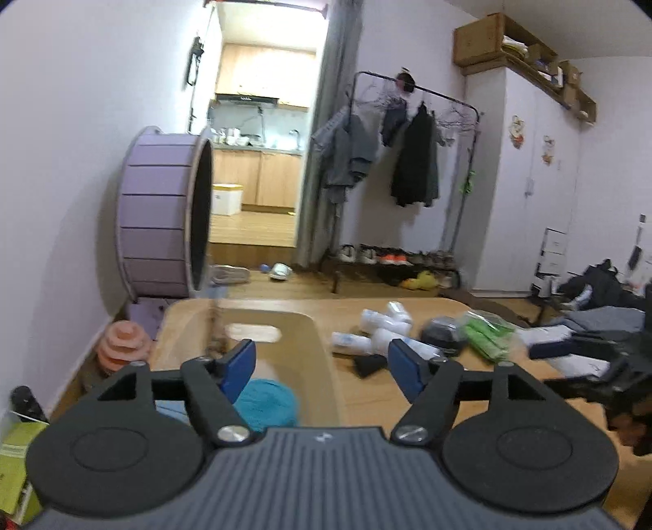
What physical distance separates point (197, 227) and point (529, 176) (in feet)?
7.881

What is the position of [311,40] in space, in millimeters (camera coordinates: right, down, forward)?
(-139, -2775, 2840)

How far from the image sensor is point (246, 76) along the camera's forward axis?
122.74 inches

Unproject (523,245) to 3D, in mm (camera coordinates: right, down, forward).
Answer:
(1627, -223, 2078)

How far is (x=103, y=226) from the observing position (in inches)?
38.03

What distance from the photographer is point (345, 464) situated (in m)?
0.049

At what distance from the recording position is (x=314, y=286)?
78.65 inches

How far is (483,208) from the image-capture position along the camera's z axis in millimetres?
1979

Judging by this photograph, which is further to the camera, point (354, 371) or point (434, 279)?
point (434, 279)

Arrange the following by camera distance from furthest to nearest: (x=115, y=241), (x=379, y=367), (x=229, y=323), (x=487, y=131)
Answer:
(x=487, y=131) > (x=115, y=241) > (x=379, y=367) > (x=229, y=323)

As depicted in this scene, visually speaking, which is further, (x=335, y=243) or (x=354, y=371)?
(x=335, y=243)

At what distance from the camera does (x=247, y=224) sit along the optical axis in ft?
9.123

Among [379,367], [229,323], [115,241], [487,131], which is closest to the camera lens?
[229,323]

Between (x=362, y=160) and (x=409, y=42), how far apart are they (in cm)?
124.0

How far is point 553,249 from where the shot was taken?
7.117 feet

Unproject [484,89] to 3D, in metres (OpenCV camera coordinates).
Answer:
(1.279, -1.450, 1.825)

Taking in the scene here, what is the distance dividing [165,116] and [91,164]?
0.936 m

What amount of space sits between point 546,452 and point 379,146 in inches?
89.35

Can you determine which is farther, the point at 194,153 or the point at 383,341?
the point at 194,153

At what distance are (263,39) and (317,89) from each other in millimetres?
1979

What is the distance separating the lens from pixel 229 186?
311.0cm

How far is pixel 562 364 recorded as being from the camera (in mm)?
527

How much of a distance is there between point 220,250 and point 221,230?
399 mm
